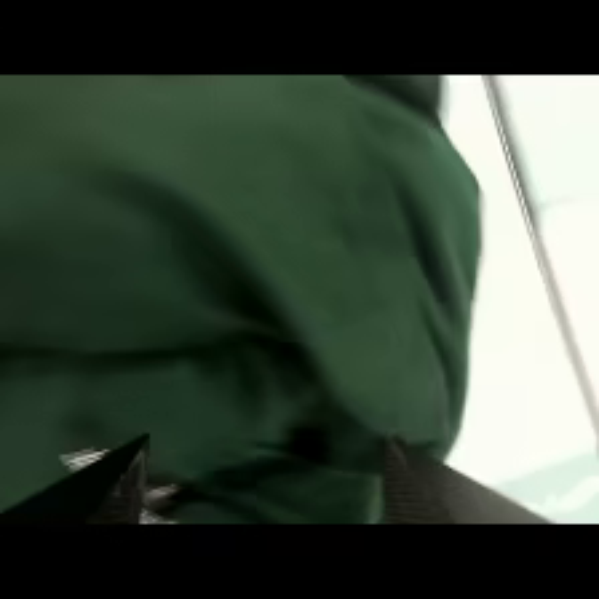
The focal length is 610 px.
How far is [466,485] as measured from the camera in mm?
153

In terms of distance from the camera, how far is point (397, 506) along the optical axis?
18.0 cm

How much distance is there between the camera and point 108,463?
167 millimetres

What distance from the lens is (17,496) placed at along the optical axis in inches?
10.13

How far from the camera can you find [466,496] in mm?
147

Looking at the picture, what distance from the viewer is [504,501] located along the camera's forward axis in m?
0.144

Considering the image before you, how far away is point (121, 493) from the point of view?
16.3 centimetres
